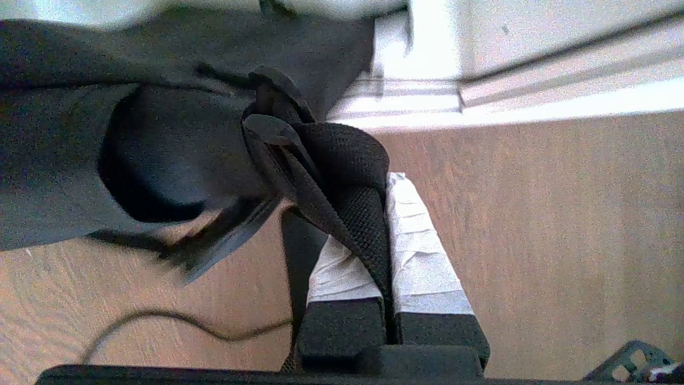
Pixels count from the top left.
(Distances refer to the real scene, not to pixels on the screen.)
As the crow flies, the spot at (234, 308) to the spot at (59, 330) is 10 inches.
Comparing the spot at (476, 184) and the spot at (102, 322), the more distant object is the spot at (476, 184).
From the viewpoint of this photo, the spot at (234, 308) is 25 inches away.
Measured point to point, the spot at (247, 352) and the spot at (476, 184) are 28 inches apart.
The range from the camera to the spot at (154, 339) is 22 inches.
